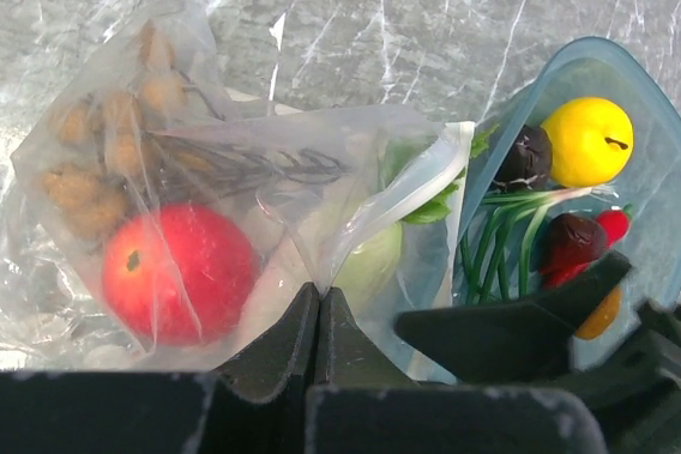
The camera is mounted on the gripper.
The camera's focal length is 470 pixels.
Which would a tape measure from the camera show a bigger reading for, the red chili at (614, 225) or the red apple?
the red chili
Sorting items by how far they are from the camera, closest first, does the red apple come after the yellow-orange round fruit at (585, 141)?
no
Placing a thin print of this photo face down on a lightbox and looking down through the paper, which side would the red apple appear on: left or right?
right
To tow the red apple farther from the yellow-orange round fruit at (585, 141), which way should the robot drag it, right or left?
left
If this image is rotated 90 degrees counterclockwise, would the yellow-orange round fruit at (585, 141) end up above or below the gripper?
above
